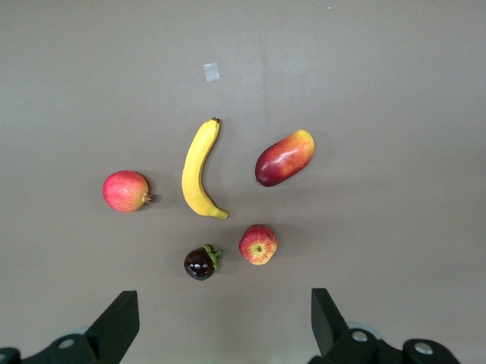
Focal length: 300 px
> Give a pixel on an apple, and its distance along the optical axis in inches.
(258,244), 21.0 in
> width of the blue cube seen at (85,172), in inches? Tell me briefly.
I can't see the blue cube here.
